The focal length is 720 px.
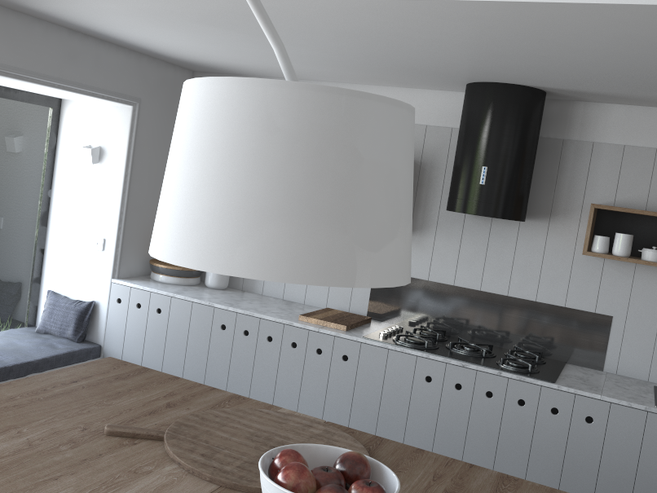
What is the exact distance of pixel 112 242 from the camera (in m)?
4.46

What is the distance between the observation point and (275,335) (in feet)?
13.1

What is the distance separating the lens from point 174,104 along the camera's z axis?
472 centimetres

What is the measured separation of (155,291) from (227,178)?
134 inches

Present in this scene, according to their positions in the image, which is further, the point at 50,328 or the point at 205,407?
the point at 50,328

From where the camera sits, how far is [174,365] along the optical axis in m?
4.28

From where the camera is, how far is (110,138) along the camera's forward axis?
14.6 ft

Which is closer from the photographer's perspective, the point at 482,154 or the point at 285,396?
the point at 482,154

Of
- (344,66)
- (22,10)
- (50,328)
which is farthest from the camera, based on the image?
(50,328)

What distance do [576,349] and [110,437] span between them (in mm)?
2726

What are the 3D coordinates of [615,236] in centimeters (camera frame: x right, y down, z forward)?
(143, -5, 364)

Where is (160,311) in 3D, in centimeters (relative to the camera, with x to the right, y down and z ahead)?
(-117, 45, 498)

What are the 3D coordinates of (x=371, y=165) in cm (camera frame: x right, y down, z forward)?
(6, -12, 107)

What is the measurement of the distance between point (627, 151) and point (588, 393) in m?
1.30

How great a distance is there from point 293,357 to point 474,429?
1.03 metres

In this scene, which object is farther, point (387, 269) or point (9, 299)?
point (9, 299)

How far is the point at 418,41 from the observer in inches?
115

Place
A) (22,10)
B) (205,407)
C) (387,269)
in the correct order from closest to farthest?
(387,269), (205,407), (22,10)

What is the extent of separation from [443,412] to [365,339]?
0.53 m

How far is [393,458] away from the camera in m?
2.19

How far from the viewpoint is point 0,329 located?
14.7 feet

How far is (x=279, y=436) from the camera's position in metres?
2.17

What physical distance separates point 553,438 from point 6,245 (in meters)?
3.32
